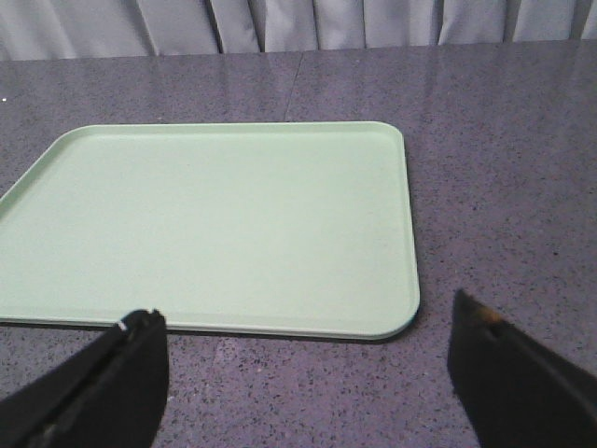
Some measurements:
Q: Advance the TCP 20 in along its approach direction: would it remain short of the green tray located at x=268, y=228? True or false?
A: false
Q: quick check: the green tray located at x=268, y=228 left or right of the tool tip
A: left
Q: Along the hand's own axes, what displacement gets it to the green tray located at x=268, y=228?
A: left by 1.1 in / down by 3.0 in / forward by 10.1 in
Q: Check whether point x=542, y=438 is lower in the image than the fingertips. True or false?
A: true
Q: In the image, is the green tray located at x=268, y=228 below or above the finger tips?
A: above
